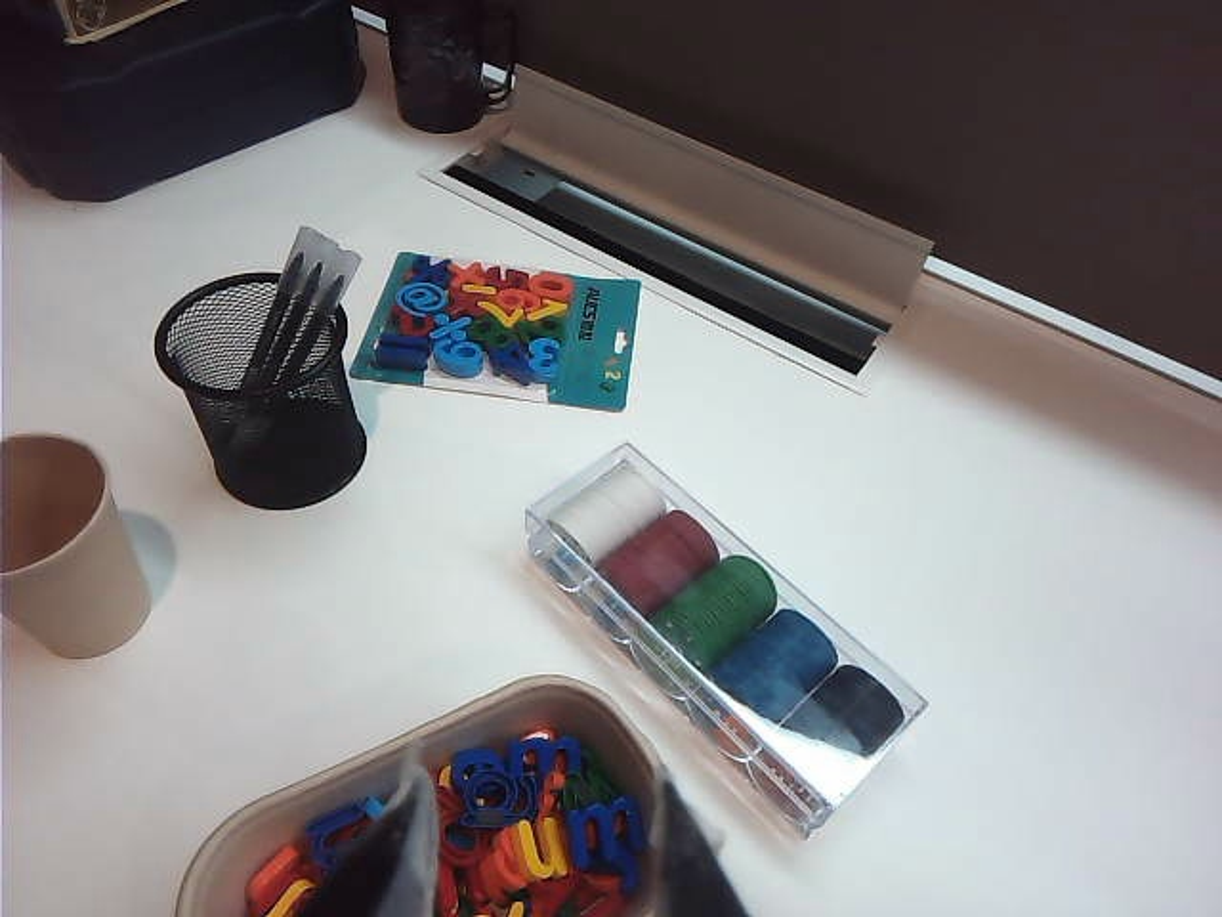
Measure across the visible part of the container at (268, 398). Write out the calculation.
Actual span ≈ 12.9 cm
Opposite edges: (222, 279), (330, 496)
Span in the image = √((330 - 222)² + (496 - 279)²) = 242 px
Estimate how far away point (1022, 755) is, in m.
0.436
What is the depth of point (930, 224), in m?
0.637
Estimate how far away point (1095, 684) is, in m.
0.464
